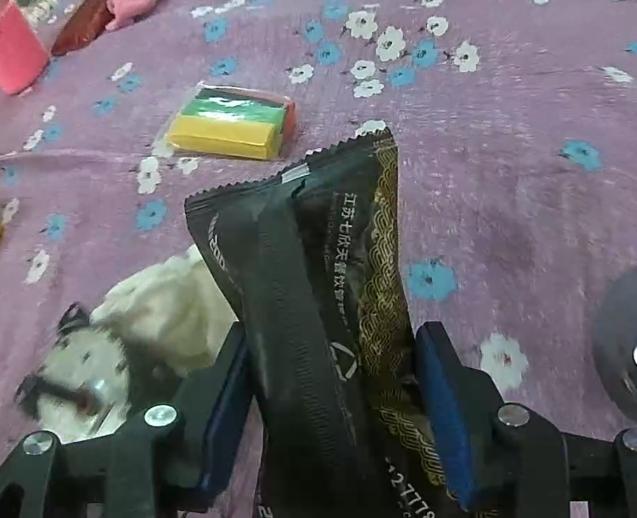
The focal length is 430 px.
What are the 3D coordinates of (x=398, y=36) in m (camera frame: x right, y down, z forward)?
(0.056, -0.156, 0.274)

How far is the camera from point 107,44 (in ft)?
1.25

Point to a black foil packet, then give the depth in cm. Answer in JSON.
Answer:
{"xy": [330, 251], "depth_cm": 10.5}

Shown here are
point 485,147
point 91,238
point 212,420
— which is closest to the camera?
point 212,420

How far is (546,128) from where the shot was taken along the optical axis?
0.21m

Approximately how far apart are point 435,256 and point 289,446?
130 millimetres

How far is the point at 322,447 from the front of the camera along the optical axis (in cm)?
8.9

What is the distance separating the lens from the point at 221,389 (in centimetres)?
8.9

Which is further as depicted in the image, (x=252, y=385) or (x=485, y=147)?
(x=485, y=147)

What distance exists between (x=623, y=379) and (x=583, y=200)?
0.303ft

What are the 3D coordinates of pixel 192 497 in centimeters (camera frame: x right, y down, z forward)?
(-2.3, 4.3, 6.7)

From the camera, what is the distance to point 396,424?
9.9cm

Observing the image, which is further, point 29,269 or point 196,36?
point 196,36

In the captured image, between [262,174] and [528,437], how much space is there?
206mm

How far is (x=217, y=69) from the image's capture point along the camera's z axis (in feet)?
1.00

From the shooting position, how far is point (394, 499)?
0.09m

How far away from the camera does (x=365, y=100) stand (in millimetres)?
255

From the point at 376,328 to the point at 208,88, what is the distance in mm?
237
